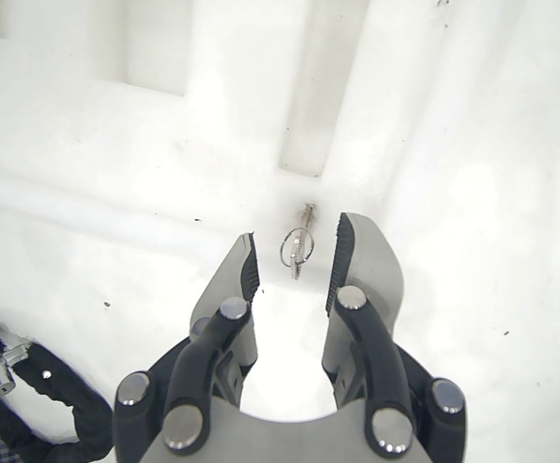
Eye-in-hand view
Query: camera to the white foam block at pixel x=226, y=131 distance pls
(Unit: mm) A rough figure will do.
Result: 158 mm.
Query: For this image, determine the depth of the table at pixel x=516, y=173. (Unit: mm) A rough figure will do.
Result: 148 mm.
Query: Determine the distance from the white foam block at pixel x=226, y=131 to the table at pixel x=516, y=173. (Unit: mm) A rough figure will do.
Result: 169 mm.
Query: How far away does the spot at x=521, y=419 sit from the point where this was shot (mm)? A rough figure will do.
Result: 205 mm.
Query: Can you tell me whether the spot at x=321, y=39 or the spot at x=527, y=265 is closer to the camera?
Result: The spot at x=321, y=39.
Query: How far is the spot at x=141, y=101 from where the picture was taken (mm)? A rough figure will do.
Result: 159 mm.
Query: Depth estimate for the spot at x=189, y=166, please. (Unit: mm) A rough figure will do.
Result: 173 mm.
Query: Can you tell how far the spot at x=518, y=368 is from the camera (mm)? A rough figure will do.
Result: 190 mm.
